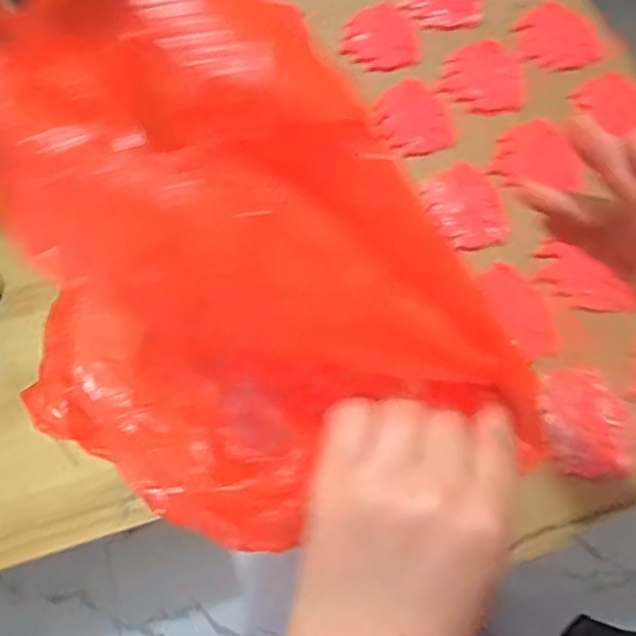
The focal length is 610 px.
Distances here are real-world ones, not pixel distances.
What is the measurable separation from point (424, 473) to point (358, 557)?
0.039m

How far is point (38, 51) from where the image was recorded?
209 millimetres

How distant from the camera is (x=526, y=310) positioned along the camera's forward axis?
1.711ft

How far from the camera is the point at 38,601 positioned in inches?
46.93

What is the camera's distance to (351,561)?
238mm

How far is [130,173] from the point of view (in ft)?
0.617

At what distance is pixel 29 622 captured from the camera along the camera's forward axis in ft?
3.905

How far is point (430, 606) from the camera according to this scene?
23.5 centimetres

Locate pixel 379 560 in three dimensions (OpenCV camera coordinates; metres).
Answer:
(0.021, 0.086, 0.235)

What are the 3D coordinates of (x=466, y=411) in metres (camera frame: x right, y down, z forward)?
(0.062, 0.038, 0.273)

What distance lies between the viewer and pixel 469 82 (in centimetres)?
61.0

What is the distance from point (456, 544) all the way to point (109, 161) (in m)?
0.181

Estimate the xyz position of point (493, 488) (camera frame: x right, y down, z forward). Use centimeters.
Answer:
(6.5, 6.2, 24.5)

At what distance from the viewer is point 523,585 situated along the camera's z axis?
4.305 feet
